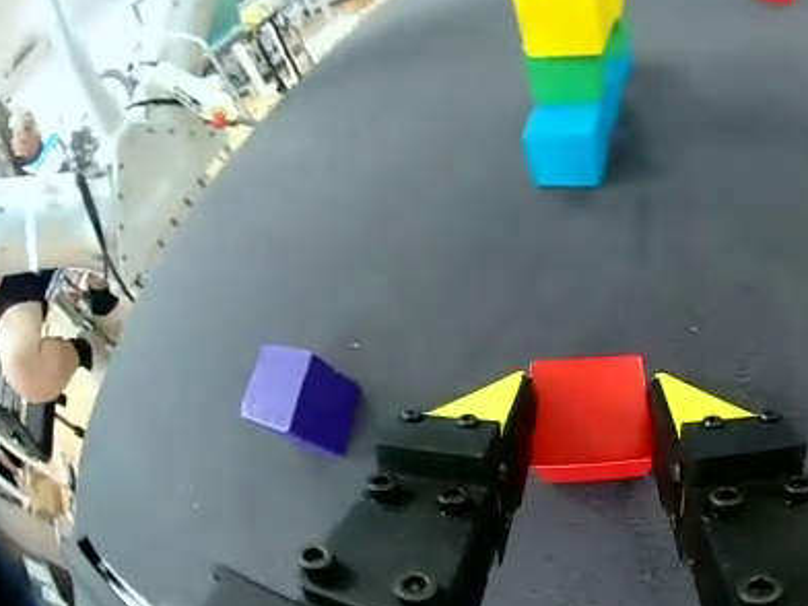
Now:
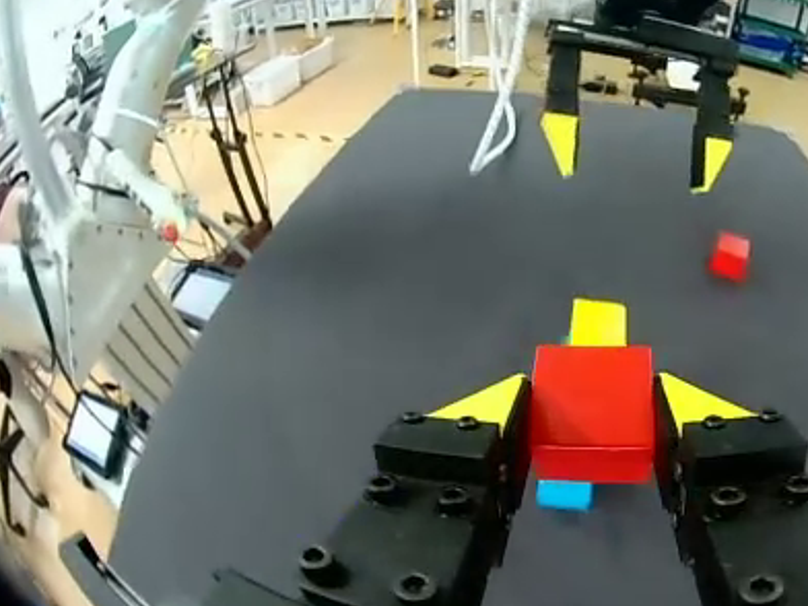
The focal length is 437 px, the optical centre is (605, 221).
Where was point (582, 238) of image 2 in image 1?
out of view
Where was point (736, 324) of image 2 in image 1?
[792, 30]
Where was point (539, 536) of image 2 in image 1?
[528, 225]
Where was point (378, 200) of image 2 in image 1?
[411, 19]
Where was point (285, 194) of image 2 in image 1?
hidden
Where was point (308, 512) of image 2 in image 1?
[275, 257]
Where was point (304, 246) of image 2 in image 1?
[336, 66]
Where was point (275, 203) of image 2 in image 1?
hidden
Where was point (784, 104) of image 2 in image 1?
out of view
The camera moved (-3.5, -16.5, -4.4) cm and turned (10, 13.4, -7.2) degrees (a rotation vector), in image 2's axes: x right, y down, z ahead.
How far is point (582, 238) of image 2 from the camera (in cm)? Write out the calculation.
In image 1: out of view, so can't triangulate
Depth ≈ 43.3 cm
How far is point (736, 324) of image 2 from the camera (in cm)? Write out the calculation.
In image 1: (792, 30)
Lens distortion: too large to triangulate
Depth ≈ 36.5 cm
